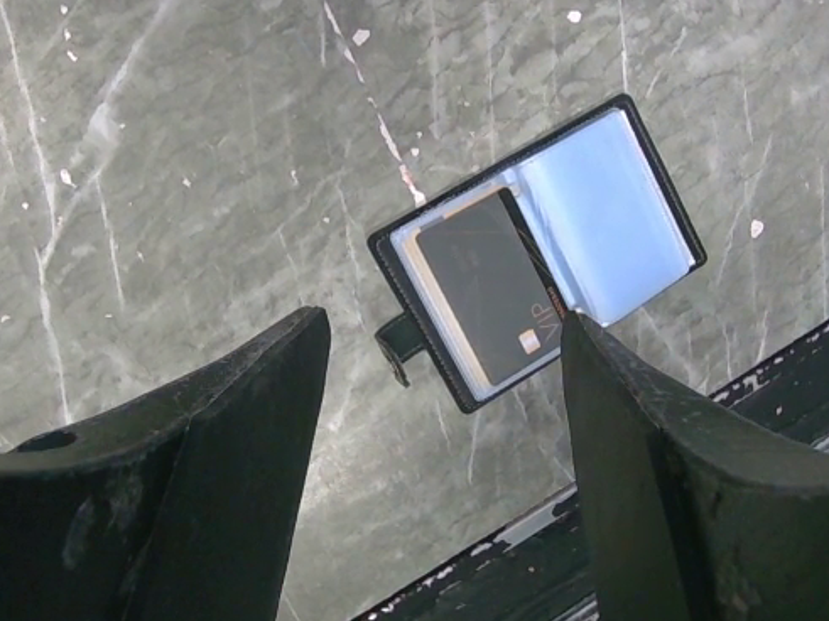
Prompt: Are the parallel jaws to the right of the card holder at pixel (x=576, y=223)? Return a boolean.
Response: False

Prompt: Would the dark card be too far for the gripper if its fingertips can move just 40 cm? Return a boolean.
Response: False

Prompt: In the direction the gripper is pointing, would moving 34 cm take the fingertips beyond the card holder at pixel (x=576, y=223)? Return a boolean.
Response: True

